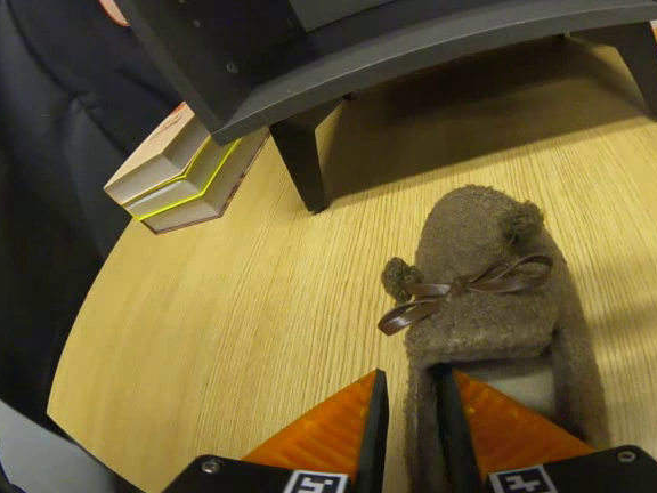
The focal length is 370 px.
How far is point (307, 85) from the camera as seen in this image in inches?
8.93

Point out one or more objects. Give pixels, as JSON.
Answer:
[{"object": "thin brown ribbon bow", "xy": [464, 288]}, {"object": "dark shoe cabinet", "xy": [374, 17]}]

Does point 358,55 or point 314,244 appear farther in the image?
point 314,244

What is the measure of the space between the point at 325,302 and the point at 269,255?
0.318ft

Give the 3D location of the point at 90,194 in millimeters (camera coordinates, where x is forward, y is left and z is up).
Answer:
(854, 654, 142)

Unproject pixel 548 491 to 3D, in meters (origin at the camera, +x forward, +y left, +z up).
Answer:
(0.053, -0.042, -0.062)

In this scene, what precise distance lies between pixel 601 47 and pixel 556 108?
167mm

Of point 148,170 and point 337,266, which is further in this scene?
point 148,170

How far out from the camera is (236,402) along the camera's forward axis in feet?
0.800

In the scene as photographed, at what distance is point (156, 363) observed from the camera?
1.062ft

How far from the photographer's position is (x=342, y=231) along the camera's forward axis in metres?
0.300

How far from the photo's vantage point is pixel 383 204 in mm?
294

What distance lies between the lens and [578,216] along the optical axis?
0.617 ft

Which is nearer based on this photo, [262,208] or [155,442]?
[155,442]

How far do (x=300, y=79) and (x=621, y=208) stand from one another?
240mm

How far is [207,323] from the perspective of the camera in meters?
0.320

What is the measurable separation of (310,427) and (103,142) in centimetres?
105.2

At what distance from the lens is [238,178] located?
0.466 m
